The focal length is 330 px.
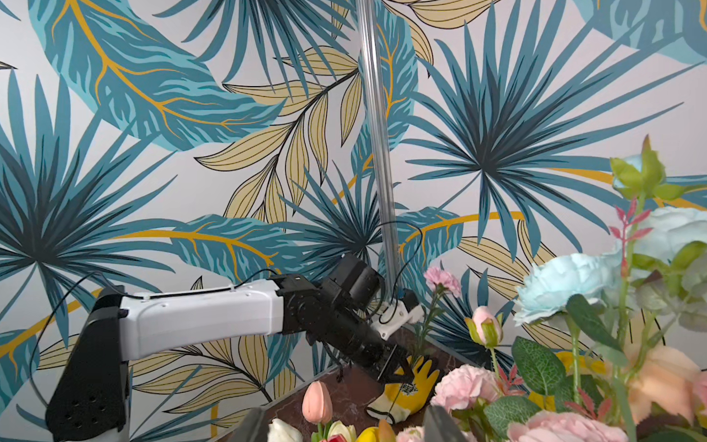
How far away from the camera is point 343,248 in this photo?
91.9 cm

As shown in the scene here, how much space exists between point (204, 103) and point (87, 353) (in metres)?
0.49

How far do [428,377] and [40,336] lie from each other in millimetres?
789

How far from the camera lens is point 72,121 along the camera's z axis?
0.55 meters

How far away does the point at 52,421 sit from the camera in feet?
1.01

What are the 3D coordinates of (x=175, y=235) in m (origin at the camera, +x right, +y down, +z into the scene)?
(-0.368, 0.029, 0.667)

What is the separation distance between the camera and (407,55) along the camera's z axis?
0.79 meters

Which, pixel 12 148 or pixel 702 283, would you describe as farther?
pixel 12 148

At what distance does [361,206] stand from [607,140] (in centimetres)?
55.8

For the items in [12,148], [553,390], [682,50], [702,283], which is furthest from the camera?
[12,148]

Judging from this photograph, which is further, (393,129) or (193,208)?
(393,129)

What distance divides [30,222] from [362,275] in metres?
0.57

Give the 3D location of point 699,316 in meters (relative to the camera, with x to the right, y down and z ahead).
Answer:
(0.209, 0.054, 0.202)

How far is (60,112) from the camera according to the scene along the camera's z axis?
540 mm

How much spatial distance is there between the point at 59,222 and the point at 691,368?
0.81 meters

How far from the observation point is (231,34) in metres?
0.67

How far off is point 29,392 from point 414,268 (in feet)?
2.87

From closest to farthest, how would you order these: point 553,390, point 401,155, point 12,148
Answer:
1. point 553,390
2. point 12,148
3. point 401,155

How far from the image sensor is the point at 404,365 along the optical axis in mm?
549

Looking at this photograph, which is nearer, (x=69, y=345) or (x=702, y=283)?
(x=702, y=283)

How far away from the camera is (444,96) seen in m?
0.74

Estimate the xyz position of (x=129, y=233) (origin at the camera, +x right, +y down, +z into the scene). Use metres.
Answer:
(-0.434, 0.024, 0.621)

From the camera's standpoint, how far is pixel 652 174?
222mm
